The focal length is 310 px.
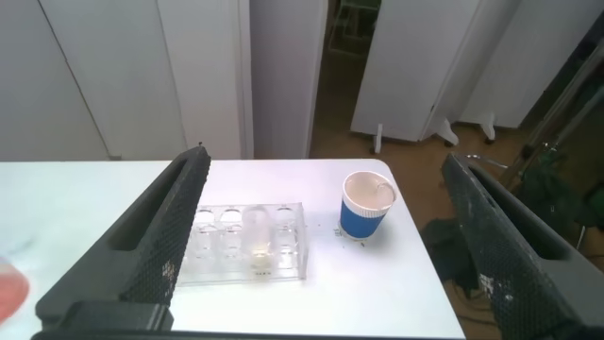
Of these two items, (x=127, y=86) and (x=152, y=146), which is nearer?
(x=127, y=86)

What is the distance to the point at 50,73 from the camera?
1.18m

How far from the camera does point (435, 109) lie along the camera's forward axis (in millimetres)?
1578

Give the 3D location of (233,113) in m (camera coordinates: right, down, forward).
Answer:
(-0.242, -0.217, 1.118)

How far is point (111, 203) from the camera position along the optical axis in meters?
0.50

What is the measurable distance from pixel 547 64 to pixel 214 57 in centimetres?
172.6

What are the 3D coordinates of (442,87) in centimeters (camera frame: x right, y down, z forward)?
(69.7, -42.0, 149.2)

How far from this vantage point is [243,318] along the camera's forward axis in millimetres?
390

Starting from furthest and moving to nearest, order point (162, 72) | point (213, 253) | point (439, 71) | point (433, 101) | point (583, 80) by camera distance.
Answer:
point (433, 101), point (439, 71), point (162, 72), point (583, 80), point (213, 253)

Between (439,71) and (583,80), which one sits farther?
(439,71)

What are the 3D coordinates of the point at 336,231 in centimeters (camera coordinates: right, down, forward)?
(5.9, 9.5, 49.6)

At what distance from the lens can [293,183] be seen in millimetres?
563

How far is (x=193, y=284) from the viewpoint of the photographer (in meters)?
0.41

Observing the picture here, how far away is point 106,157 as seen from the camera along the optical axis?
152.4cm

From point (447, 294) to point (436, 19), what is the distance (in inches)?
44.46

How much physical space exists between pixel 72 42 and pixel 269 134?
834 mm

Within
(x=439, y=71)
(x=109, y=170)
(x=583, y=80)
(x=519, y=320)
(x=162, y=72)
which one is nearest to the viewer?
(x=519, y=320)

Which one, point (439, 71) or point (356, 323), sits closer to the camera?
point (356, 323)

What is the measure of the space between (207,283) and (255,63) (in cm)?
96.5

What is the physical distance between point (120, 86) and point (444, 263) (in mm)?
1496

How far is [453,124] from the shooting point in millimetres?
1954

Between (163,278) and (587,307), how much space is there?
0.10 m

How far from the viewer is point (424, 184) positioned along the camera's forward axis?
158.6 cm
